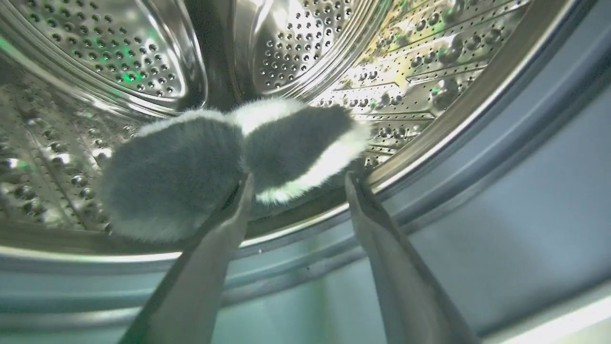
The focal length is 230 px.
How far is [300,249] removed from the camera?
141mm

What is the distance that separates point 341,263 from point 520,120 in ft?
0.380

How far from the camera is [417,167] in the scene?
13.9 cm

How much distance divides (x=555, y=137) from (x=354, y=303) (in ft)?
0.397

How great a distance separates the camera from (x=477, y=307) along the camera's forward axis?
9.7 centimetres

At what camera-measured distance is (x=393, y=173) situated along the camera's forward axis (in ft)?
0.480

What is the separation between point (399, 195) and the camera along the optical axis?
0.458 feet

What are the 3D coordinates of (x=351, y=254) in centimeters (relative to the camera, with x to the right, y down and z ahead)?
(2.8, 5.0, 13.2)

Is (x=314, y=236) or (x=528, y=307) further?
(x=314, y=236)

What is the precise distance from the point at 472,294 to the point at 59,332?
181 mm

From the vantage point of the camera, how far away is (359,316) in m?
0.114

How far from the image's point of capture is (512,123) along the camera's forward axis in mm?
110

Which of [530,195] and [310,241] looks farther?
[310,241]

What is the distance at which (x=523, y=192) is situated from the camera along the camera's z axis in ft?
0.328

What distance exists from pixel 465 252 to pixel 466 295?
0.019 metres

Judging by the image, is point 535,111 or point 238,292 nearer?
point 535,111

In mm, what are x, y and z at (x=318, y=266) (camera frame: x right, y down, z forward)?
(9, 59, 136)
